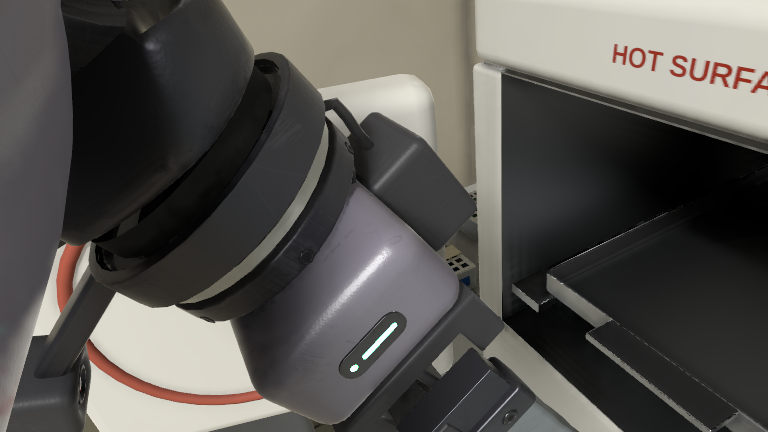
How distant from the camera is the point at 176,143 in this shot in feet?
0.302

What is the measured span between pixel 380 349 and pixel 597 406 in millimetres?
268

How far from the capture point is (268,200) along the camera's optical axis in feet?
0.327

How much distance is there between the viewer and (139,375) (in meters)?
0.317

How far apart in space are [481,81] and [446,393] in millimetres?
234

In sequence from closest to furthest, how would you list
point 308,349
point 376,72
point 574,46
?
1. point 308,349
2. point 574,46
3. point 376,72

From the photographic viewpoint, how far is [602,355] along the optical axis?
35.4 cm

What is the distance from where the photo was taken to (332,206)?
0.376ft

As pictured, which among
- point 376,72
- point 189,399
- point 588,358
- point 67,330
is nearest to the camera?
point 67,330

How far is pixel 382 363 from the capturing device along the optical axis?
0.376ft

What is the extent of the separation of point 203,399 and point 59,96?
1.033ft

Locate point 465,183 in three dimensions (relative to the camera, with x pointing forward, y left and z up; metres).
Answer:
(1.236, -0.204, 0.081)

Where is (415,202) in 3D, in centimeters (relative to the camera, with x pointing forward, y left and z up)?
(14.0, -0.9, 0.4)

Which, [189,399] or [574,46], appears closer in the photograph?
[574,46]

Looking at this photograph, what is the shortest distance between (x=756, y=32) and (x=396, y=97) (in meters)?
0.152

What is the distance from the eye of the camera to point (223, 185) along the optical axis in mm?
101

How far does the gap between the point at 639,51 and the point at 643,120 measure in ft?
0.612

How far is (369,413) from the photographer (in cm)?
12.1

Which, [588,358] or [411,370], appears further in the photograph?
[588,358]

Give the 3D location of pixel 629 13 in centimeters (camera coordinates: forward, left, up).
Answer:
(20.4, -10.1, 8.4)

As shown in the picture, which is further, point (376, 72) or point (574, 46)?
point (376, 72)

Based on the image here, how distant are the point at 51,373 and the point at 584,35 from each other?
24.2 centimetres

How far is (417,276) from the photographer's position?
0.108 metres
